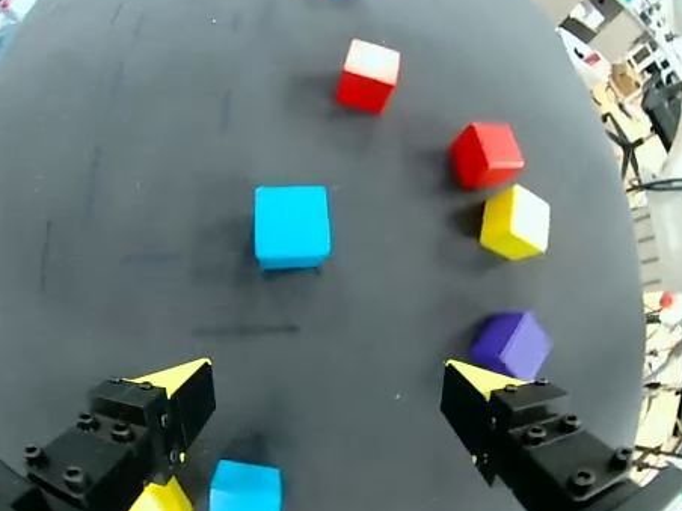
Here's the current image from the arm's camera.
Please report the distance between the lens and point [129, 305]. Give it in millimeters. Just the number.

135

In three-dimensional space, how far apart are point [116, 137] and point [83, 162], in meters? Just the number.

0.03

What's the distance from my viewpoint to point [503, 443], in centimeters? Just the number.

6

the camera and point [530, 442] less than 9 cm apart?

yes

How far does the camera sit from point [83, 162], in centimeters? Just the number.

14

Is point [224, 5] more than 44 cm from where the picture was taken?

no

